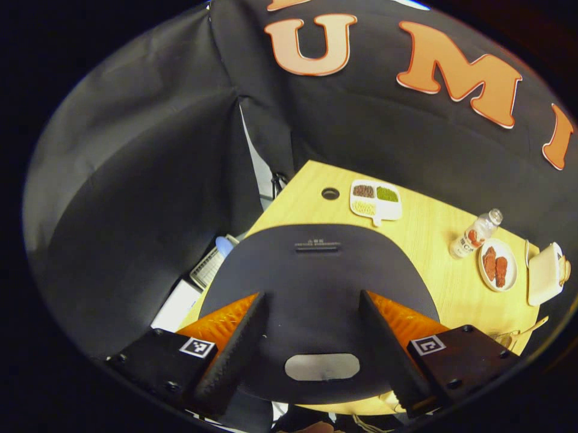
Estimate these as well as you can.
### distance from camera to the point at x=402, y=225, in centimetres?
46.5 cm

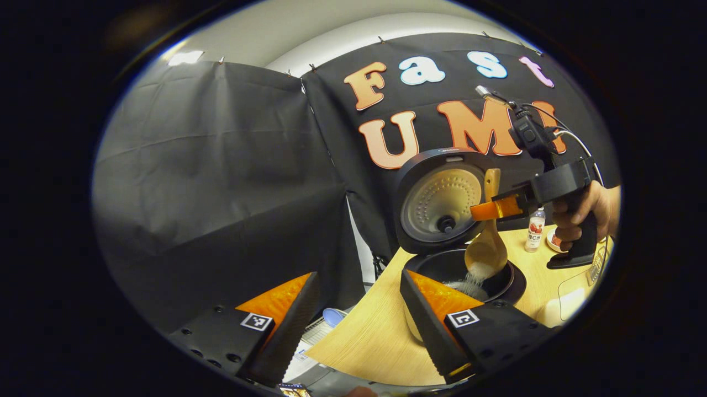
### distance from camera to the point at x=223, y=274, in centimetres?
43.9 cm

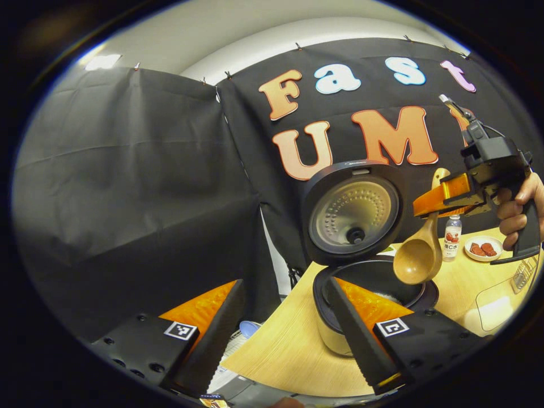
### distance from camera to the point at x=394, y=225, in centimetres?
33.7 cm

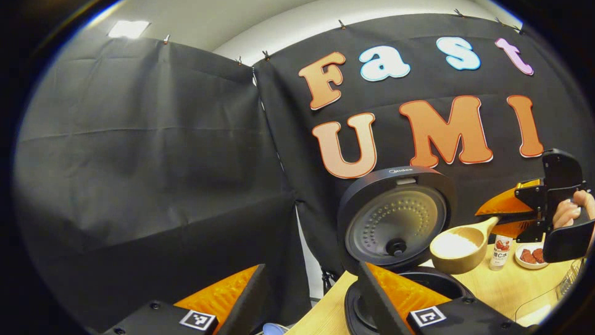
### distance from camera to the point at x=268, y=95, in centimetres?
116.5 cm

